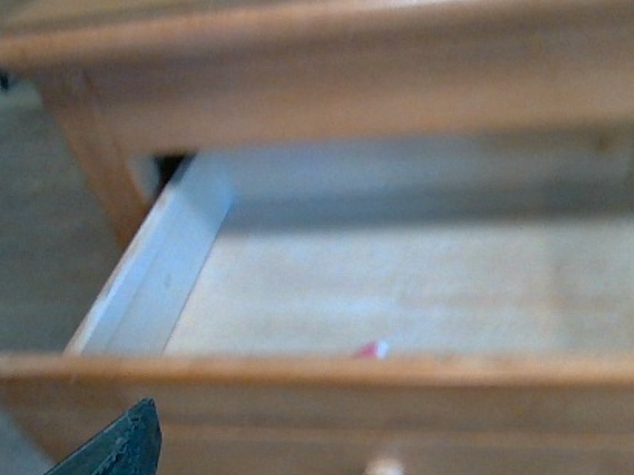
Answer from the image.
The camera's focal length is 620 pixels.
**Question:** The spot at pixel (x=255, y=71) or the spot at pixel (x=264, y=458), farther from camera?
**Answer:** The spot at pixel (x=255, y=71).

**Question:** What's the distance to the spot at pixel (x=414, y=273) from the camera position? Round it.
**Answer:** 18 inches.

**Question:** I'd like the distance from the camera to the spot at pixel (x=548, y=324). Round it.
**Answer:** 16 inches.

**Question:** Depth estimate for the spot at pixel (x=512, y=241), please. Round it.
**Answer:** 18 inches.

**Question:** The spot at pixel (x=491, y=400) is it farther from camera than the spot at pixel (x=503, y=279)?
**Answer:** No.

